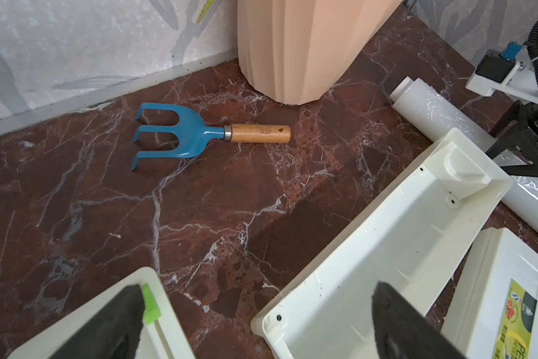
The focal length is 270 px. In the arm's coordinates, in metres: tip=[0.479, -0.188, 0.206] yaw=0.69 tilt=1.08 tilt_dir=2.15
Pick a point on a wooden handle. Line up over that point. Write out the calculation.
Wooden handle: pixel (245, 133)
Going straight down, the gripper lands at: (214, 326)
Offset right in the picture ~ 0.022 m
Offset up in the picture ~ 0.191 m
Picture right, in the arm's axes = (cos(yaw), sin(yaw)) = (cos(0.69), sin(0.69)) = (0.771, 0.637)
Picture up, in the arm's axes = (-sin(yaw), cos(yaw)) = (-0.637, 0.771)
Move = offset right * picture right + offset up * picture up = 0.022 * (0.771, 0.637) + 0.191 * (-0.637, 0.771) = (-0.105, 0.161) m
Goal = tip + move = (0.479, -0.188) + (-0.105, 0.161) = (0.374, -0.027) m
Length of the move = sqrt((-0.105)**2 + 0.161**2) = 0.192 m
Lined up to begin with (within 0.02 m)? 0.192 >= 0.02, so no
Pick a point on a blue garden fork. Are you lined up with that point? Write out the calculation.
Blue garden fork: pixel (191, 130)
Going straight down, the gripper lands at: (214, 326)
Offset right in the picture ~ -0.044 m
Offset up in the picture ~ 0.187 m
Picture right, in the arm's axes = (cos(yaw), sin(yaw)) = (cos(0.69), sin(0.69)) = (0.771, 0.637)
Picture up, in the arm's axes = (-sin(yaw), cos(yaw)) = (-0.637, 0.771)
Move = offset right * picture right + offset up * picture up = -0.044 * (0.771, 0.637) + 0.187 * (-0.637, 0.771) = (-0.153, 0.116) m
Goal = tip + move = (0.479, -0.188) + (-0.153, 0.116) = (0.326, -0.072) m
Length of the move = sqrt((-0.153)**2 + 0.116**2) = 0.192 m
Lined up (within 0.02 m)? 0.192 >= 0.02, so no
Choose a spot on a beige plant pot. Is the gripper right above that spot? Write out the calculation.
Beige plant pot: pixel (310, 21)
Going straight down, the gripper lands at: (214, 326)
Offset right in the picture ~ 0.063 m
Offset up in the picture ~ 0.236 m
Picture right, in the arm's axes = (cos(yaw), sin(yaw)) = (cos(0.69), sin(0.69)) = (0.771, 0.637)
Picture up, in the arm's axes = (-sin(yaw), cos(yaw)) = (-0.637, 0.771)
Move = offset right * picture right + offset up * picture up = 0.063 * (0.771, 0.637) + 0.236 * (-0.637, 0.771) = (-0.102, 0.222) m
Goal = tip + move = (0.479, -0.188) + (-0.102, 0.222) = (0.377, 0.034) m
Length of the move = sqrt((-0.102)**2 + 0.222**2) = 0.244 m
Lined up (within 0.02 m)? 0.244 >= 0.02, so no
